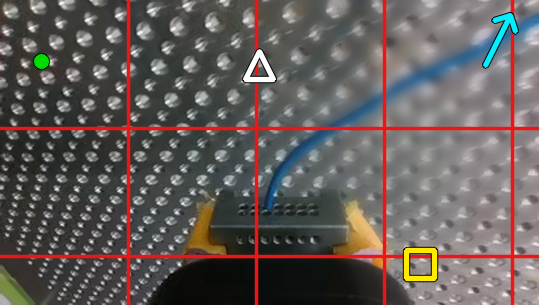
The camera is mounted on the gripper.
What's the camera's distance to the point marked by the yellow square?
about 25.4cm
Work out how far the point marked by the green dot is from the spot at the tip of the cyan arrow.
about 24.8cm
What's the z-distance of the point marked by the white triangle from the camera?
about 19.7cm
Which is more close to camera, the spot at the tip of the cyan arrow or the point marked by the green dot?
the spot at the tip of the cyan arrow
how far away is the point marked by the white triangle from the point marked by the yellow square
about 16.7cm
